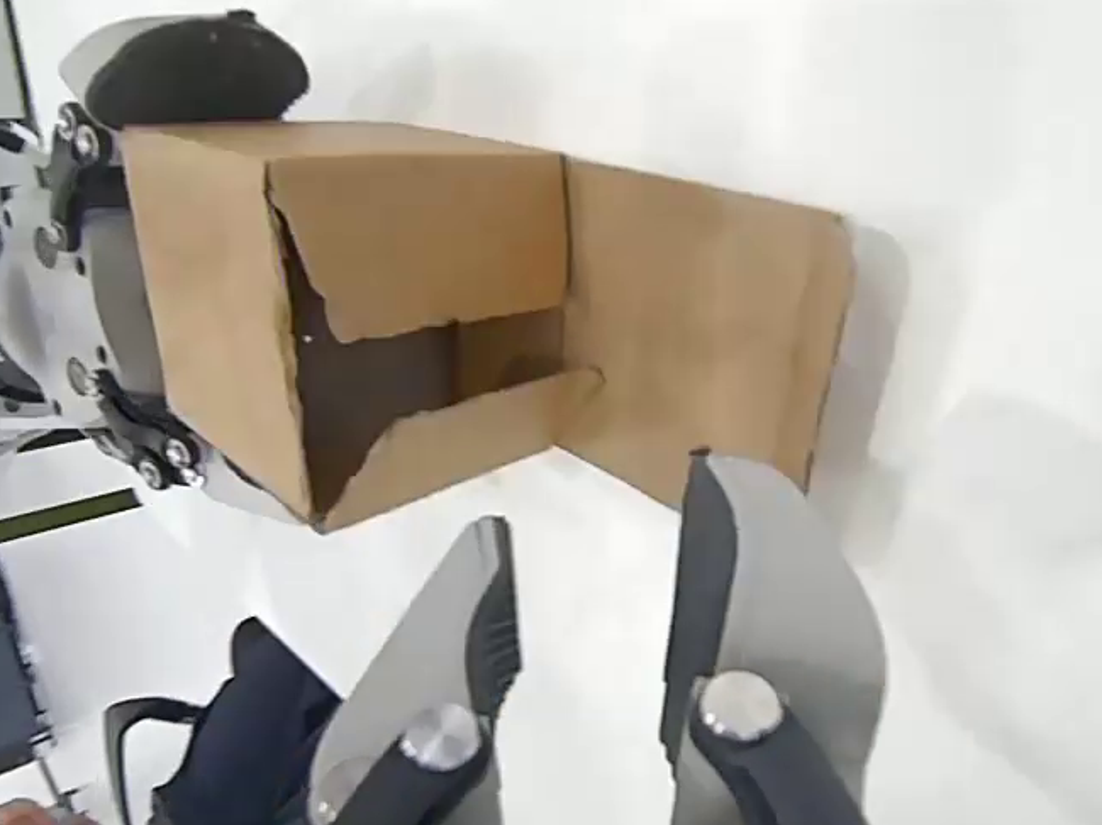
* **the brown corrugated cardboard carton at <380, 312> z distance from camera:** 179 mm
* **estimated width of the brown corrugated cardboard carton at <380, 312>:** 81 mm
